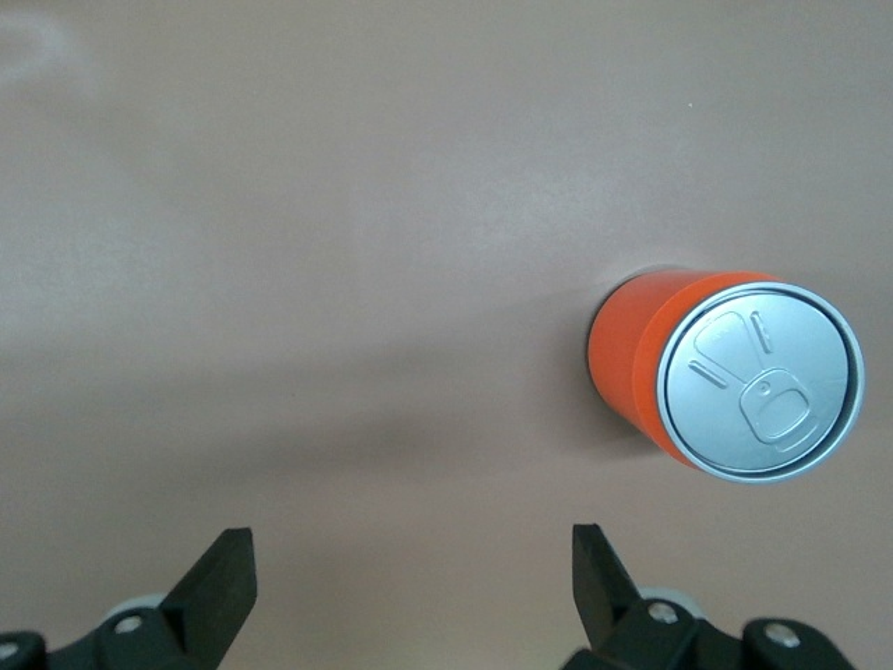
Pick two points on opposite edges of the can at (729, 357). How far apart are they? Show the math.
Actual size ≈ 16.5 cm
Endpoints: (688, 463), (762, 273)
Apparent size = √((762 − 688)² + (463 − 273)²) = 204 px
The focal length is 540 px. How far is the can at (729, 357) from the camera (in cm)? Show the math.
Depth = focal length × actual size ÷ apparent size = 540 × 16.5 ÷ 204 = 43.7 cm
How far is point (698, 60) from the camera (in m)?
0.588
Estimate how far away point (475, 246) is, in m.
0.619
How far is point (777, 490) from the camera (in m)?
0.650
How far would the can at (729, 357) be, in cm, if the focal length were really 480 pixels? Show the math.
Depth = focal length × actual size ÷ apparent size = 480 × 16.5 ÷ 204 = 38.8 cm
